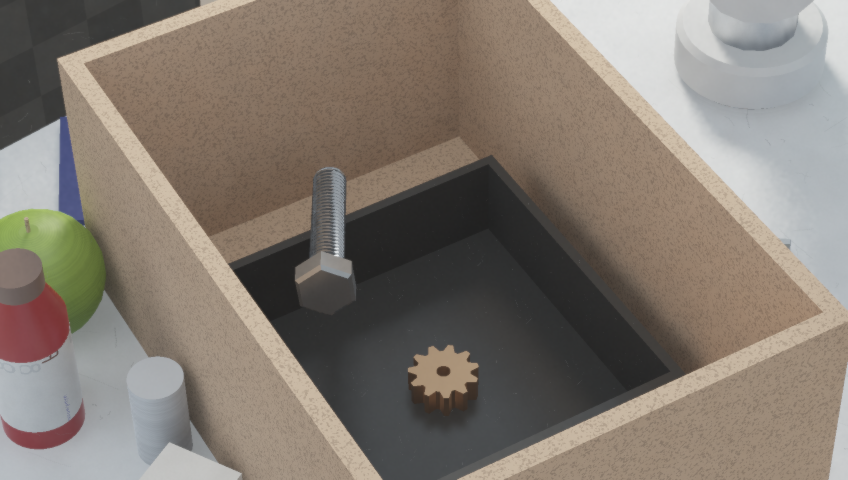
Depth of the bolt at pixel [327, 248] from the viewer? About 4.4 feet.
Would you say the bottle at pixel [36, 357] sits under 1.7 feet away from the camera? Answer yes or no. No.
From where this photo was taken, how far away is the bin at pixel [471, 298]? About 4.6 feet.
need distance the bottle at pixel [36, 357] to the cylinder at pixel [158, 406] About 0.2 feet.
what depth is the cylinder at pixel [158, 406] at About 4.3 feet.
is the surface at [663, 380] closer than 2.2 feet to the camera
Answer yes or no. No.
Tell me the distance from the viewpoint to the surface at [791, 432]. About 4.0 feet.
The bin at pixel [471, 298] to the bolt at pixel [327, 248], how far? About 0.4 feet.
